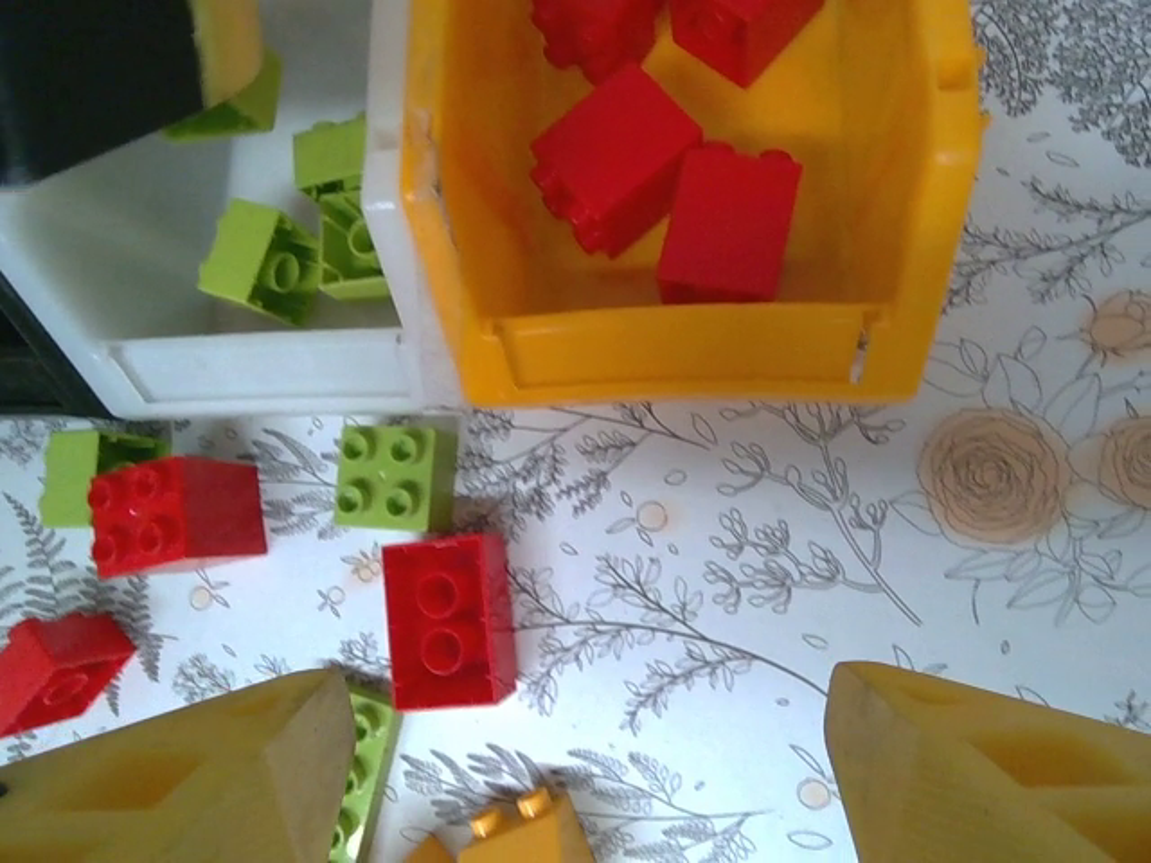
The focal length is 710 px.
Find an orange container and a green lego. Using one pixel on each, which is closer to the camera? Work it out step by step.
Orange container: pixel (869, 97), depth ~ 18.4 cm
Green lego: pixel (398, 471), depth ~ 21.4 cm
Comparison: 18.4 < 21.4
Closer to the camera: orange container
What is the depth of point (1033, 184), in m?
0.206
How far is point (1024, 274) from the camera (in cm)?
20.3
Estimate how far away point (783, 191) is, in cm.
18.6
